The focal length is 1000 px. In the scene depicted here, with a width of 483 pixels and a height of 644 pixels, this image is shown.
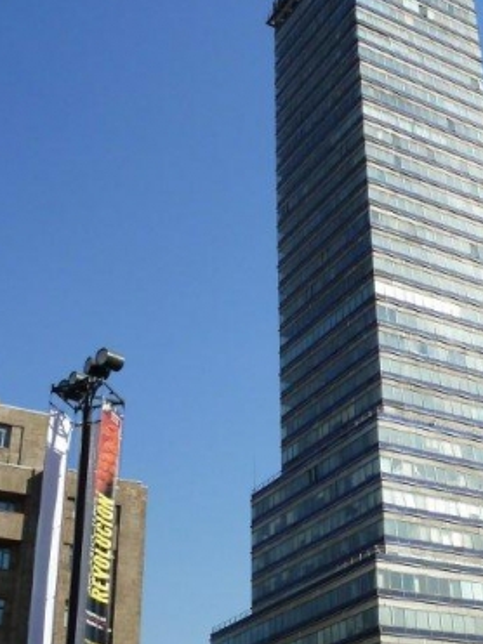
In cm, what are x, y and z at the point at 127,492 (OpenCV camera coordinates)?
(-532, 809, 4777)

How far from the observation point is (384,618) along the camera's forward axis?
78074 mm

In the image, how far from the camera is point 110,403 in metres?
28.7

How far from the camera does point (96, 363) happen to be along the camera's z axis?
73.2 ft

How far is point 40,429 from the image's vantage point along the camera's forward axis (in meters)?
51.0

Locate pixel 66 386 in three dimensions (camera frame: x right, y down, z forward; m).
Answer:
(-3.82, 1.44, 22.52)

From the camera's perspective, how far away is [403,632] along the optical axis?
78.1 meters

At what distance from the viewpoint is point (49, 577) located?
3889 centimetres

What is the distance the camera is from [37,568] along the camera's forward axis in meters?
38.5

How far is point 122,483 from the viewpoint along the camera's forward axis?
47.9 metres

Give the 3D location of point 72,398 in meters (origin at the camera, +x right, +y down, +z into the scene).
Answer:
(-3.75, 1.73, 22.78)

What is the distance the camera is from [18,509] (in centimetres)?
4692
